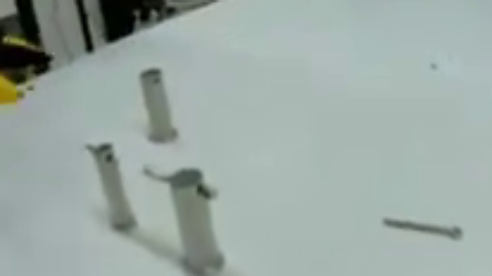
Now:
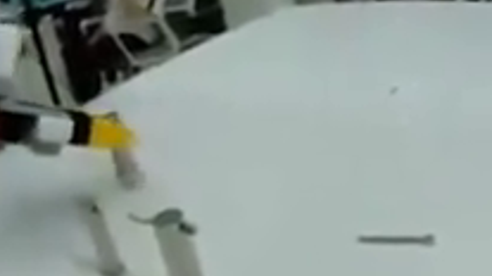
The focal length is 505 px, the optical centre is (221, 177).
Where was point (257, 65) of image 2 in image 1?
[295, 22]
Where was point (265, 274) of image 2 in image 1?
[280, 247]
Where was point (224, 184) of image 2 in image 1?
[248, 144]
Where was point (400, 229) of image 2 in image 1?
[426, 218]
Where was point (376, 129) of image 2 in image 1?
[412, 106]
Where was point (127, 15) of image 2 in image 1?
out of view
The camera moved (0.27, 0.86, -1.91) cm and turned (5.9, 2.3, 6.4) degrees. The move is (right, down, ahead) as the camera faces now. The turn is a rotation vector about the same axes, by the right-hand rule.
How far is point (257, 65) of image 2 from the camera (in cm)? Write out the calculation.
Match in image 1: (295, 22)
Lens distortion: too large to triangulate
Depth ≈ 79.5 cm
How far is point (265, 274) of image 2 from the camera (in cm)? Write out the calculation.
Match in image 1: (280, 247)
Lens distortion: small
Without the rotation = (280, 247) rotated by (-5.9, -2.3, -6.4) degrees = (271, 294)
Disparity in y = 294 - 274 = 20 px
Pixels from centre = 294 - 177 = 117 px
Depth = (focal length × move down - pixels from centre × move ahead) / disparity = (505 × 0.86 - 117 × (-1.91)) / 20 = (434.3 - (-223.47)) / 20 = 657.77 / 20 = 32.9 cm
